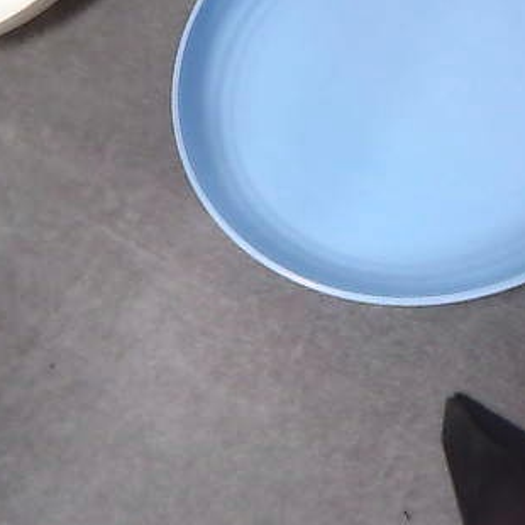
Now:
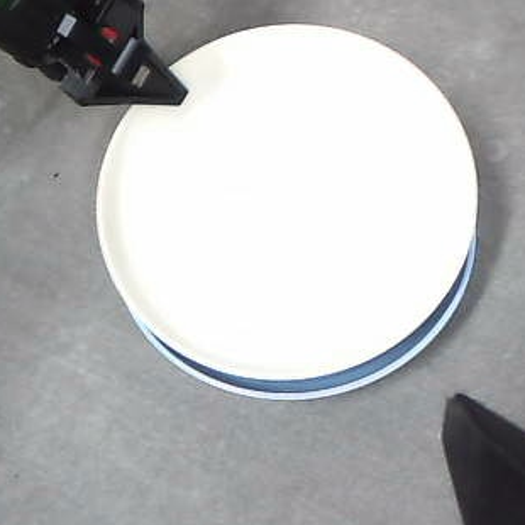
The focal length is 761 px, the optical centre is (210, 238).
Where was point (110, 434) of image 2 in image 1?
[162, 325]
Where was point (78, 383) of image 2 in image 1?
[127, 260]
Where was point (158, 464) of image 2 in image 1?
[218, 367]
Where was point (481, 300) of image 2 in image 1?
out of view
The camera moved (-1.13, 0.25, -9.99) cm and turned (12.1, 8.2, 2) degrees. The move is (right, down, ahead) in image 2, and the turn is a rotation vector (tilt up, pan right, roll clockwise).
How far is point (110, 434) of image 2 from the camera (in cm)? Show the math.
Match in image 1: (162, 325)
Lens distortion: small
With the camera's turn undone = (162, 325) rotated by (-12.1, -8.2, -2) degrees = (52, 502)
Disparity in y = 502 − 434 = 68 px
Pixels from centre = 502 − 238 = 264 px
Depth = (focal length × move down − pixels from centre × move ahead) ÷ disparity = (761 × 0.25 − 264 × (-9.99)) ÷ 68 = (190.25 − (-2637.36)) ÷ 68 = 2827.61 ÷ 68 = 41.6 cm
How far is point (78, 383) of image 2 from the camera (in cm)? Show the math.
Match in image 1: (127, 260)
Lens distortion: small
With the camera's turn undone = (127, 260) rotated by (-12.1, -8.2, -2) degrees = (13, 432)
Disparity in x = 13 − 78 = -65 px
Pixels from centre = 13 − 210 = -197 px
Depth = (focal length × move right − pixels from centre × move ahead) ÷ disparity = (761 × (-1.13) − (-197) × (-9.99)) ÷ (-65) = (-859.93 − 1968.03) ÷ (-65) = -2827.96 ÷ (-65) = 43.5 cm
